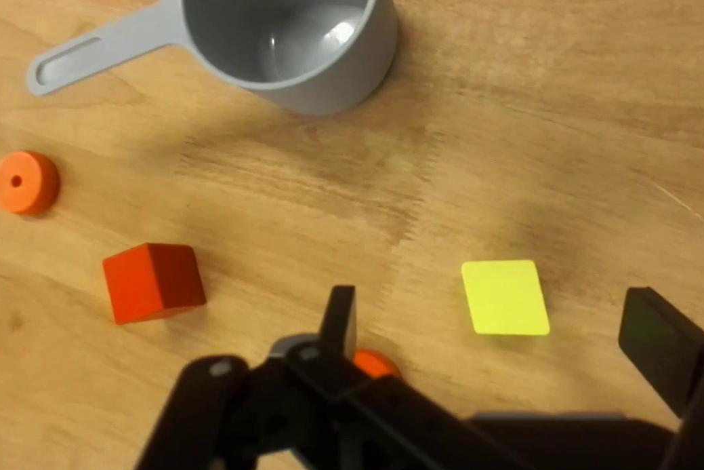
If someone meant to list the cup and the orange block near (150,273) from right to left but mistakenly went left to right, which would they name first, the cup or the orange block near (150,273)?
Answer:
the orange block
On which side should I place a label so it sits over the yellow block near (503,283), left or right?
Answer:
right
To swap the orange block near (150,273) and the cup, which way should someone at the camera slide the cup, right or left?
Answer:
left
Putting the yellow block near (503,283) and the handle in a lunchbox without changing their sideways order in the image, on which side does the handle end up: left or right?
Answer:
left
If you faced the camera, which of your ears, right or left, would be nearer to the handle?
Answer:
right
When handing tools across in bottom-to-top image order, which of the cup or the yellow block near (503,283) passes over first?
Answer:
the yellow block
